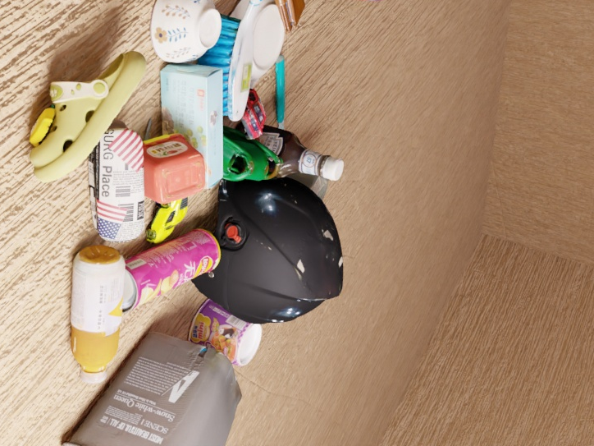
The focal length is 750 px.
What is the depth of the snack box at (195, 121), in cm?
107.3
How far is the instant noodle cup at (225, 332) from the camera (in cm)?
134.4
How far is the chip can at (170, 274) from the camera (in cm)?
112.0
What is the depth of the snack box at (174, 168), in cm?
101.7
